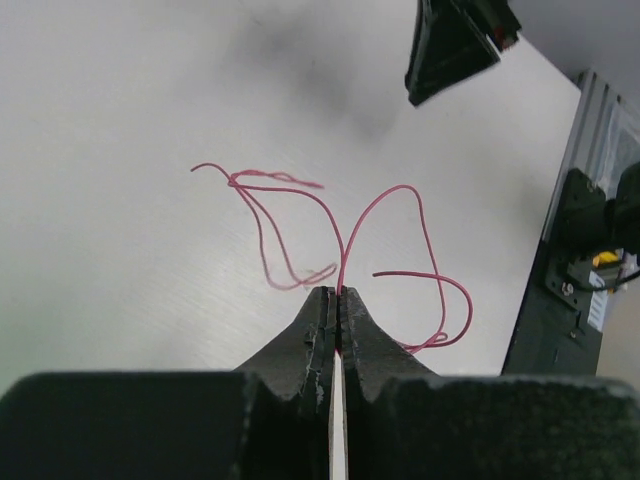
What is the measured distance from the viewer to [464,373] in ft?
1.441

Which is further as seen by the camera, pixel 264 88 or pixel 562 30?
pixel 562 30

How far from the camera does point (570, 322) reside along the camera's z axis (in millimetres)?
509

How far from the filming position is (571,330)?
0.506 metres

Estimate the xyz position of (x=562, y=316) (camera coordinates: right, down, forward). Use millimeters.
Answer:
(296, 93, 507)

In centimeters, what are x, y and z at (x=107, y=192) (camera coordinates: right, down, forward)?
(-16.9, -3.8, 35.1)

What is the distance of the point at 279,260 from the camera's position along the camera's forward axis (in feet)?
1.296

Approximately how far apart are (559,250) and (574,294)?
5.7 centimetres

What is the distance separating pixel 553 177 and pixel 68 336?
1.897 ft

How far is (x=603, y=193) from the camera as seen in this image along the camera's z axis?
588mm

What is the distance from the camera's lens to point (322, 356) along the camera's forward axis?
86 mm

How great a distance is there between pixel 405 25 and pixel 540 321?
0.396 m

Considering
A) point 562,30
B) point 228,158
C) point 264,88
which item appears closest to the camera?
point 228,158

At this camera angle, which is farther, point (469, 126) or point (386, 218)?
point (469, 126)

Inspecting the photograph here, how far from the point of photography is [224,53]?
420 millimetres

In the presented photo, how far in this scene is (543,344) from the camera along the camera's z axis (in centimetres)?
48.7

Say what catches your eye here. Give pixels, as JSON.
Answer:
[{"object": "red cables", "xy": [343, 262]}]

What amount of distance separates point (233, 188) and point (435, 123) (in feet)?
0.855
